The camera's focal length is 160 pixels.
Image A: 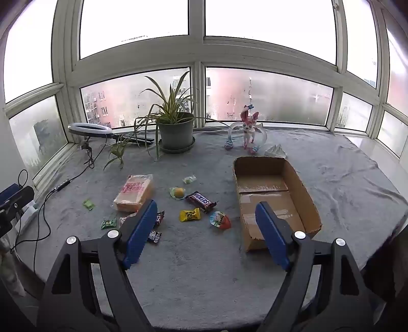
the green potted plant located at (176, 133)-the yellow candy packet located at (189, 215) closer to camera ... The yellow candy packet.
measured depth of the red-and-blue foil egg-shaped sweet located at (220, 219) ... 32.6 centimeters.
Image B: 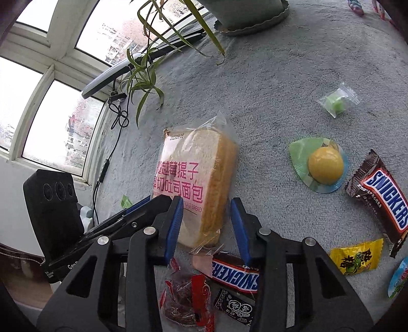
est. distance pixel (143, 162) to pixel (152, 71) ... 17.2 centimeters.
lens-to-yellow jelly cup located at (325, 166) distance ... 8.3 centimeters.
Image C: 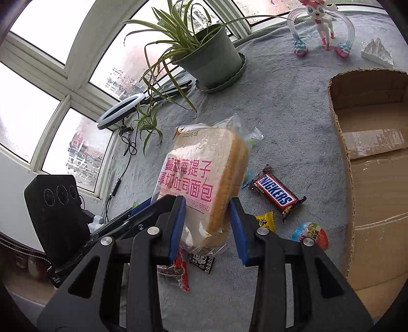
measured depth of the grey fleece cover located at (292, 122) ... 20.4 centimeters.
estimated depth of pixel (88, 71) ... 45.7 centimeters.
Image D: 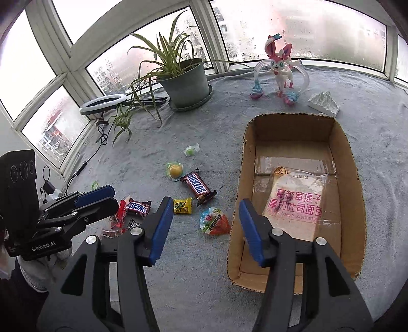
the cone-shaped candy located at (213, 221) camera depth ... 22.1 centimeters.
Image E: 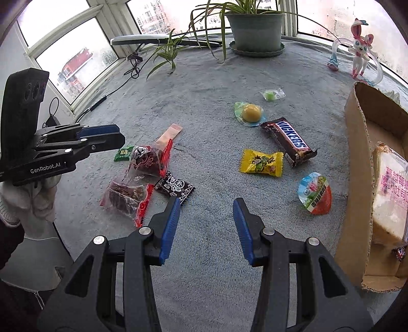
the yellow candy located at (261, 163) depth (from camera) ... 16.5 centimeters.
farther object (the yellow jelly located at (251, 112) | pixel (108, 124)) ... Pixel (108, 124).
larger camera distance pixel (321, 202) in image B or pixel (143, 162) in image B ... Pixel (143, 162) in image B.
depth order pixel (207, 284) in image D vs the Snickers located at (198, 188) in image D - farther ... The Snickers located at (198, 188) in image D.
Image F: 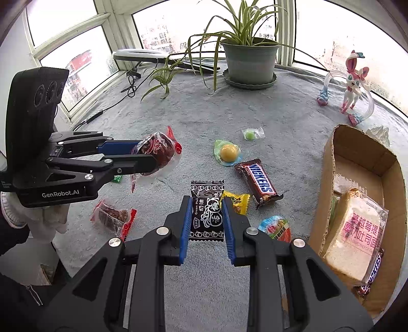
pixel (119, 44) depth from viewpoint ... 53.3 centimeters.
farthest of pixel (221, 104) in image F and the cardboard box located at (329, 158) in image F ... Pixel (221, 104) in image F.
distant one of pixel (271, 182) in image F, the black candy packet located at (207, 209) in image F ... Pixel (271, 182) in image F.
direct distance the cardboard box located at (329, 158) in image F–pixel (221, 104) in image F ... 24.4 centimeters.
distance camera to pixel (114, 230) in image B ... 9.9 centimeters.
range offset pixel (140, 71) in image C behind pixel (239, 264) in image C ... 37.0 centimeters.
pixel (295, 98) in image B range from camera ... 12.2 centimeters.
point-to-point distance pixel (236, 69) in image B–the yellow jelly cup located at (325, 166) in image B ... 15.8 centimeters.
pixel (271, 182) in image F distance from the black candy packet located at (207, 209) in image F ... 12.9 centimeters.
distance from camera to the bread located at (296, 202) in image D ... 17.3 centimeters.
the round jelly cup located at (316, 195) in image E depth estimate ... 12.2 centimeters.
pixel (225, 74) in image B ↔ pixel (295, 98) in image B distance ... 10.4 centimeters.
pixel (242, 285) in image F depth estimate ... 13.4 centimeters.
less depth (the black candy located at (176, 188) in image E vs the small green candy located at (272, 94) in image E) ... The black candy.
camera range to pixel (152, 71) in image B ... 25.3 centimeters.
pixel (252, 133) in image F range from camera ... 25.2 centimeters.
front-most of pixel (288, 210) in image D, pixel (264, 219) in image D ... Pixel (264, 219) in image D.
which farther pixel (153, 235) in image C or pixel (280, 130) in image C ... Pixel (280, 130) in image C.
